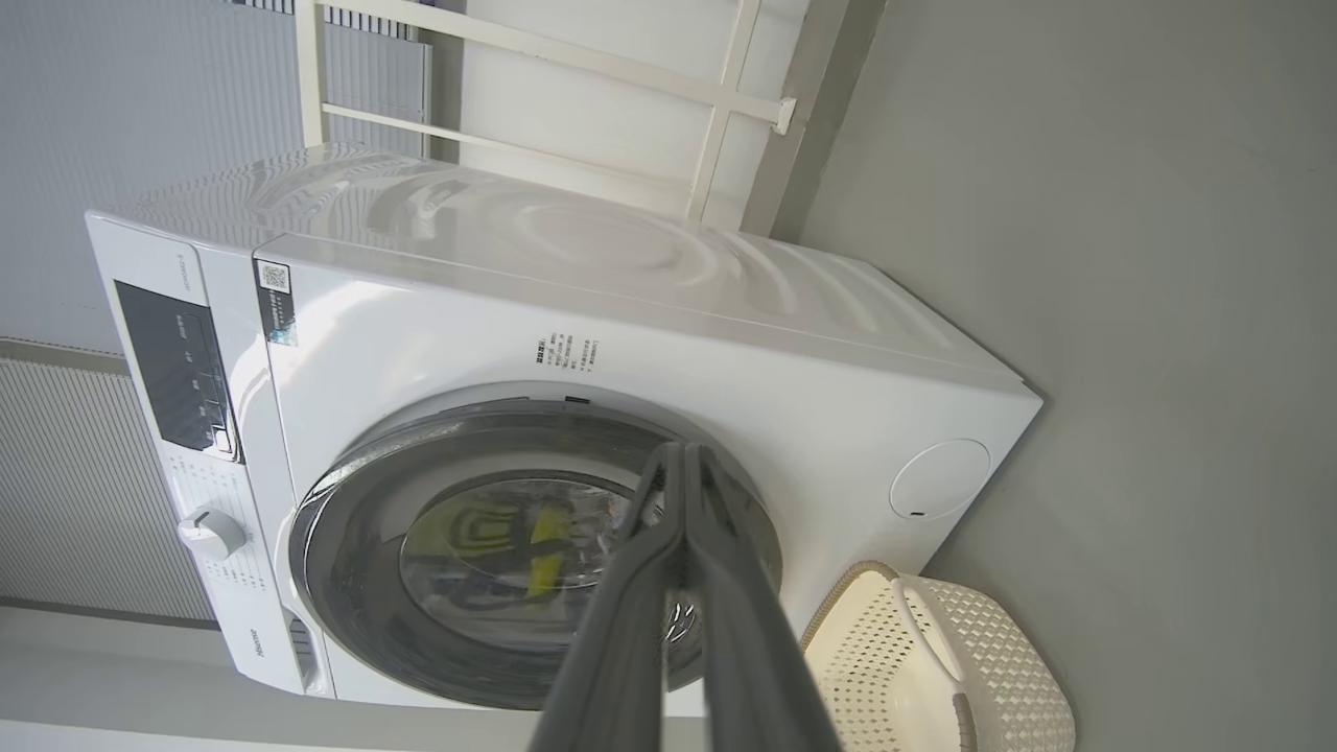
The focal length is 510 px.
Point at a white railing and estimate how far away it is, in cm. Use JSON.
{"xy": [712, 92], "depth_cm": 102.9}
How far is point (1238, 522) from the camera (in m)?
0.347
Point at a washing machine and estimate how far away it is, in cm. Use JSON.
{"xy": [429, 335], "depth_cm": 39.7}
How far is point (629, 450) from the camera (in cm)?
42.9
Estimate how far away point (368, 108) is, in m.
1.024
